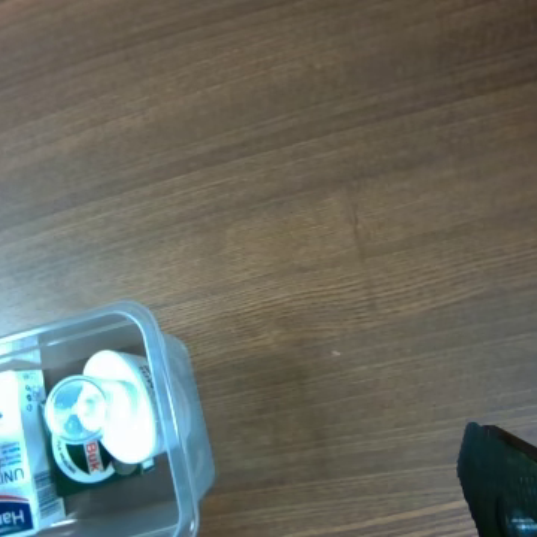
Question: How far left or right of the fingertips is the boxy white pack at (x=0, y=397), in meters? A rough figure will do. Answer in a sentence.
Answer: To line the gripper up with the boxy white pack at (x=0, y=397), it needs to move 0.16 m to the left.

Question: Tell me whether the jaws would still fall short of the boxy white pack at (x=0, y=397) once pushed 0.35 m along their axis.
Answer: Nope.

